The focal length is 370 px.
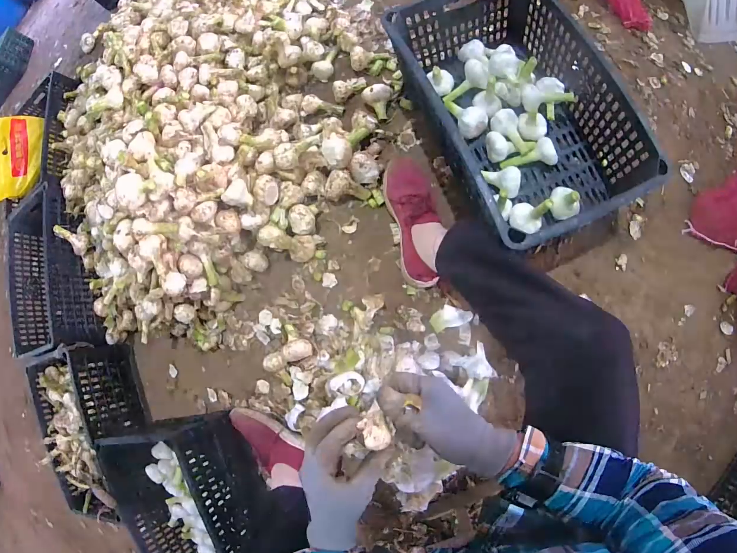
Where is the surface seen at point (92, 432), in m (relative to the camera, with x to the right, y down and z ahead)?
(-0.642, 0.363, 0.610)

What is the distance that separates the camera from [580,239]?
0.633 m

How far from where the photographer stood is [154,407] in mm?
808

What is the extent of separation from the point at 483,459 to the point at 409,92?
68.5cm

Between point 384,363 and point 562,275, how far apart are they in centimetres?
38.4

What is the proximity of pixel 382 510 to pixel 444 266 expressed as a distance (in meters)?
0.533

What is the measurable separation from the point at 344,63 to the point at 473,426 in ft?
2.534

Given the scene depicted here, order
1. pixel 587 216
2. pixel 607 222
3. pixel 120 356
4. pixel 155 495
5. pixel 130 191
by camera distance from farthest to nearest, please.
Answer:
pixel 120 356 > pixel 155 495 > pixel 607 222 > pixel 130 191 > pixel 587 216

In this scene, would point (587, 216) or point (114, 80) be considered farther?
point (114, 80)

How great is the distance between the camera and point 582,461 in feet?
0.936

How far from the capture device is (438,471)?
55.9 centimetres

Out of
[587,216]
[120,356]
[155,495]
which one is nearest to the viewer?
[587,216]

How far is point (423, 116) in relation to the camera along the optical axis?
2.283ft

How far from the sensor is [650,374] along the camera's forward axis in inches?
22.53

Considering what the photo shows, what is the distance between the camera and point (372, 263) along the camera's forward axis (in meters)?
0.712

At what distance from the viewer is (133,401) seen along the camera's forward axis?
2.570ft

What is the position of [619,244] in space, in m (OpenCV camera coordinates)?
(0.511, -0.066, 0.613)

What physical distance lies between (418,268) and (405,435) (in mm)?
354

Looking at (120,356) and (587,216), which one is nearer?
(587,216)

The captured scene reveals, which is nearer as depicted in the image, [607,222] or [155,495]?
[607,222]

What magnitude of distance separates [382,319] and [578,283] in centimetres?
39.5

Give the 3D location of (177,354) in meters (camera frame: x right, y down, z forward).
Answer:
(-0.477, 0.195, 0.808)

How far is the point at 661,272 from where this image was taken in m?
0.585
